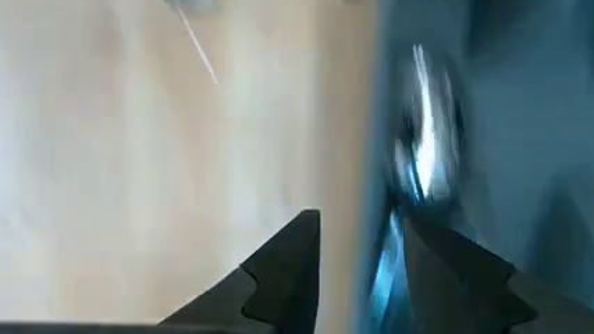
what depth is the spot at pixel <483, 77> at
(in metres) 0.194 m.
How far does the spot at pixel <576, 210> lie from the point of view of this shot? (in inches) 8.8 in.
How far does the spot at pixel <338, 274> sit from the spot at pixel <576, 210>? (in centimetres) 12.7 cm.
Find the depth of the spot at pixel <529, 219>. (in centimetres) 22.5 cm.
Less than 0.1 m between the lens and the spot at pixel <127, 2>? Nope.
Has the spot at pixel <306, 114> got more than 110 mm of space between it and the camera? Yep.
